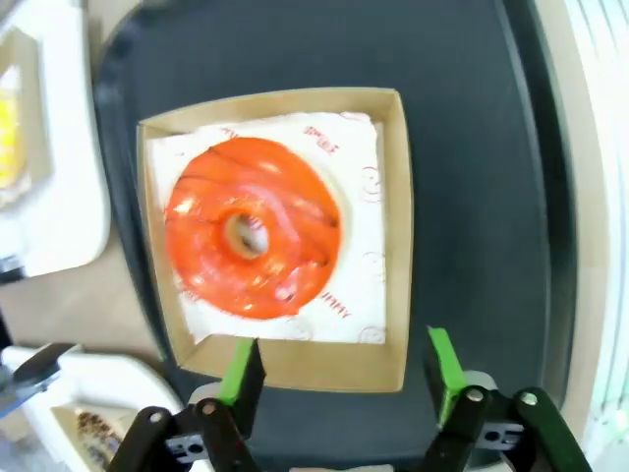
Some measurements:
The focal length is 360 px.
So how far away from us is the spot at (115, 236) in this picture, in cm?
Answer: approx. 23.1 centimeters
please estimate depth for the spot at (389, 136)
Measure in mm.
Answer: approx. 158 millimeters
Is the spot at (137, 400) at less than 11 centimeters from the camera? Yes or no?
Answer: no
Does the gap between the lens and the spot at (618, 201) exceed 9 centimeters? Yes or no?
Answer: yes
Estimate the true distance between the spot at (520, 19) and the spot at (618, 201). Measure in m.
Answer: approx. 0.114 meters
